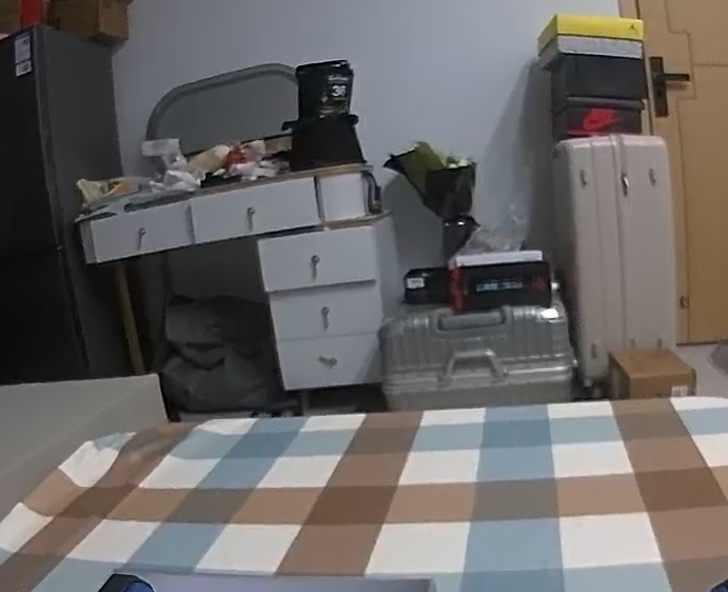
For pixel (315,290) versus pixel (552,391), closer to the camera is pixel (552,391).
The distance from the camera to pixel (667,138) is 6.6 feet.
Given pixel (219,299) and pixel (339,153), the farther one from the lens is pixel (219,299).
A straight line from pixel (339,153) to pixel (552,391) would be 3.0 feet long.
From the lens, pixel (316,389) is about 6.5 feet away.
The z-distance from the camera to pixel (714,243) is 6.7 feet.
